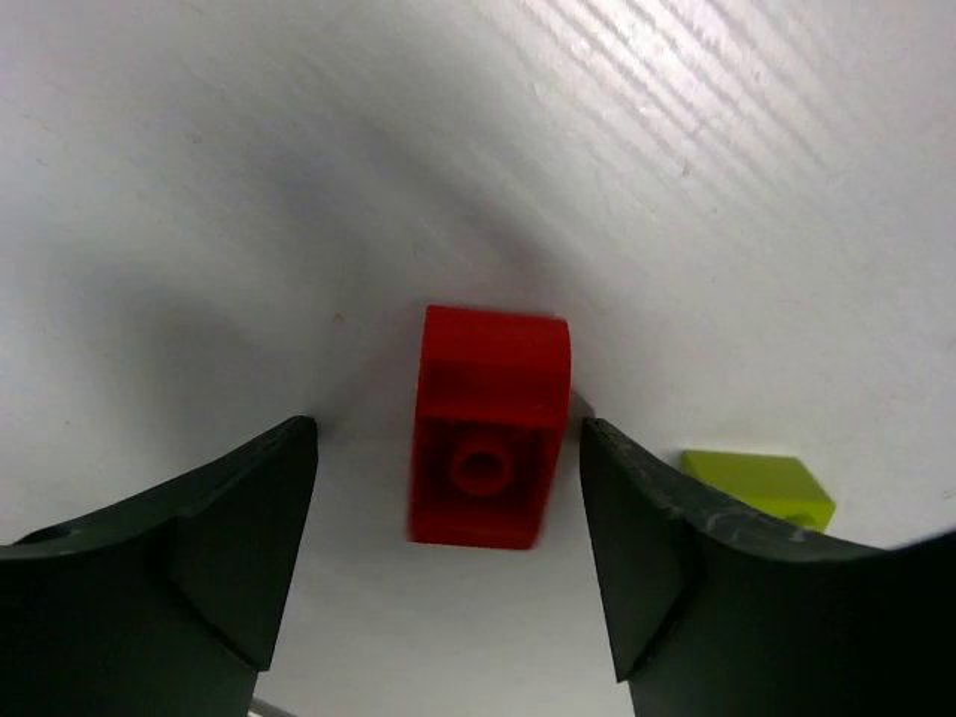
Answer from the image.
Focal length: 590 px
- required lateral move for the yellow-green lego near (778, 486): right
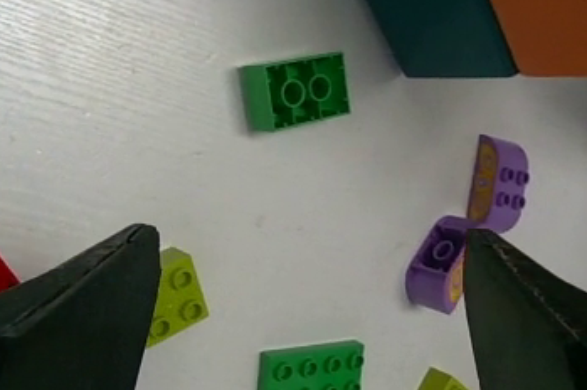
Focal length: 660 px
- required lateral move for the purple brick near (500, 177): right
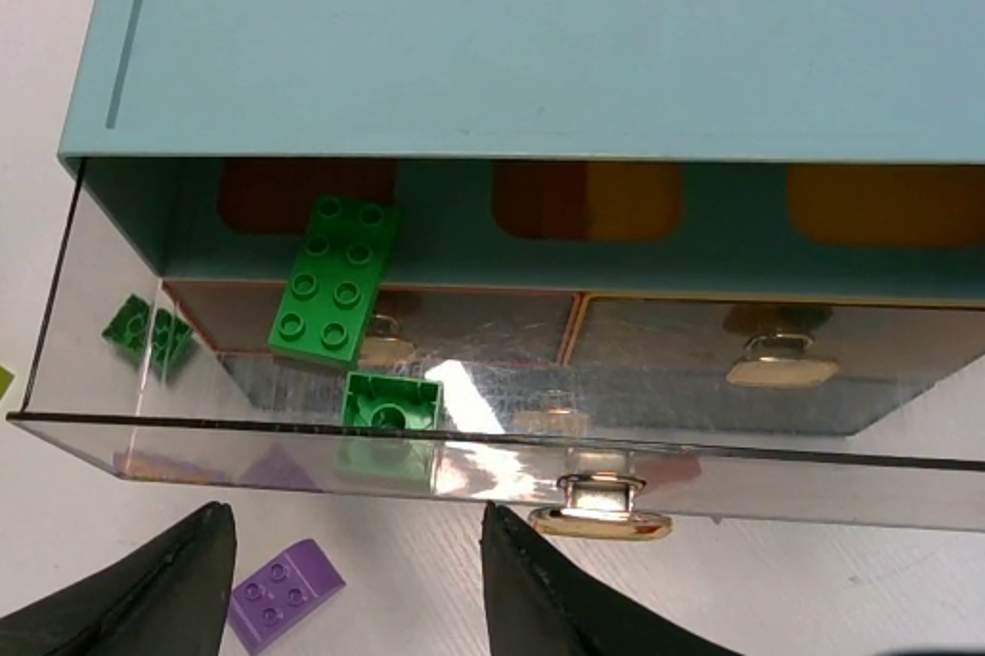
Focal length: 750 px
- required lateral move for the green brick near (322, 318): left
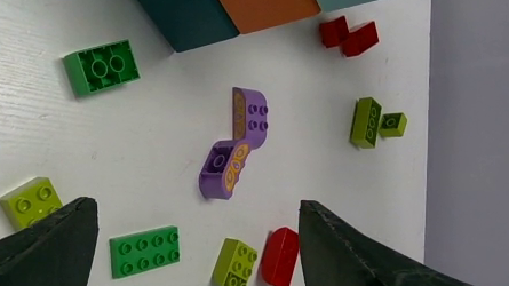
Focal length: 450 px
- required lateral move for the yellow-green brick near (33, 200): left
